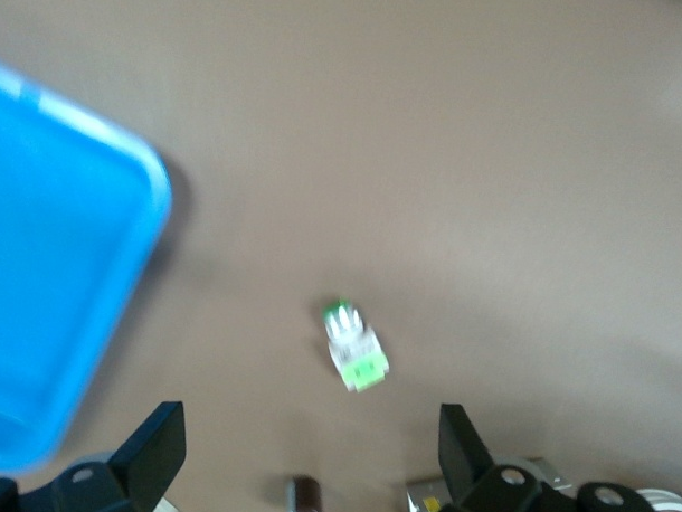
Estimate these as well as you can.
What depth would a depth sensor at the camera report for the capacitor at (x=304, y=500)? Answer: 13.2 inches.
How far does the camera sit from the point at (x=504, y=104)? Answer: 13.5 inches.
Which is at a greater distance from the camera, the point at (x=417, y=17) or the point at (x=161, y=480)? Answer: The point at (x=417, y=17).
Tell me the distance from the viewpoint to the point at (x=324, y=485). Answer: 14.4 inches.
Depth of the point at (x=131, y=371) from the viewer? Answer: 13.3 inches.
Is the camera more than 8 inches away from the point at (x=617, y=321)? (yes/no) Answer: Yes.
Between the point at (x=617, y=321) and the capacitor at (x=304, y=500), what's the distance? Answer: 12.0 inches.
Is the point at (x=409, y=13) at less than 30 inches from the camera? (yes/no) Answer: Yes.
